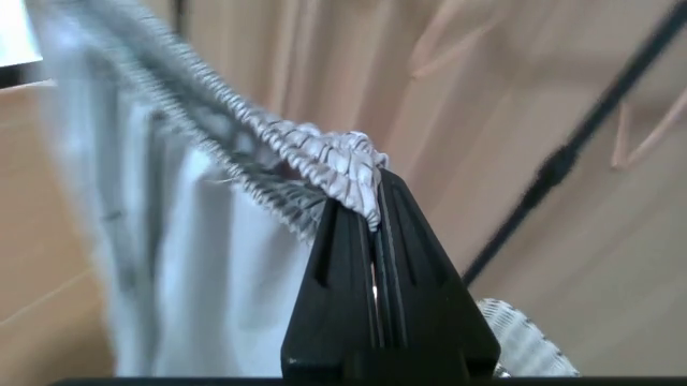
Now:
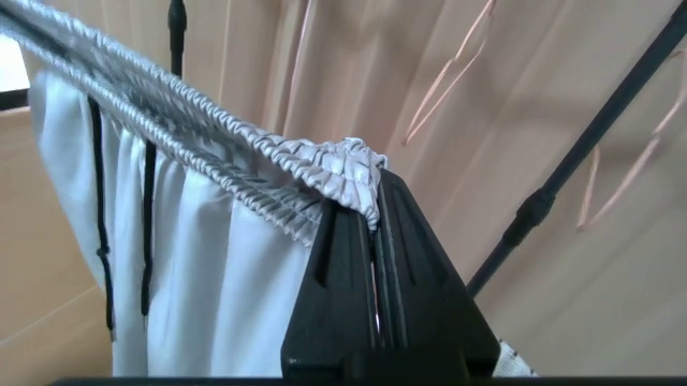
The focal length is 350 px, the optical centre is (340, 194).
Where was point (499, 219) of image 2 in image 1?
[515, 186]
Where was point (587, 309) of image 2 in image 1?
[604, 277]
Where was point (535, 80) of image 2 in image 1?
[557, 36]
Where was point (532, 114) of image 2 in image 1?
[553, 73]
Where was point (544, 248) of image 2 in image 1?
[561, 215]
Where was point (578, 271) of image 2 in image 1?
[595, 239]
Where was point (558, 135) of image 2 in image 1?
[580, 95]
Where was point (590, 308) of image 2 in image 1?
[607, 276]
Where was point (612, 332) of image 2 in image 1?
[629, 300]
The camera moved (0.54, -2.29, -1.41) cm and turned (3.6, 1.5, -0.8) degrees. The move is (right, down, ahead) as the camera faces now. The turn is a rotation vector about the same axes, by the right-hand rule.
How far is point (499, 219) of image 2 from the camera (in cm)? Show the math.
Match in image 1: (515, 186)
Lens distortion: small
With the camera's turn undone = (515, 186) rotated by (-3.6, -1.5, 0.8) degrees = (504, 210)
Disparity in y = 210 − 219 = -9 px, too small to triangulate
Depth ≈ 84.3 cm
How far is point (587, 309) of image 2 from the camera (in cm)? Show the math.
Match in image 1: (604, 277)
Lens distortion: small
With the camera's turn undone = (604, 277) rotated by (-3.6, -1.5, 0.8) degrees = (593, 302)
Disparity in y = 302 − 309 = -7 px, too small to triangulate
Depth ≈ 90.0 cm
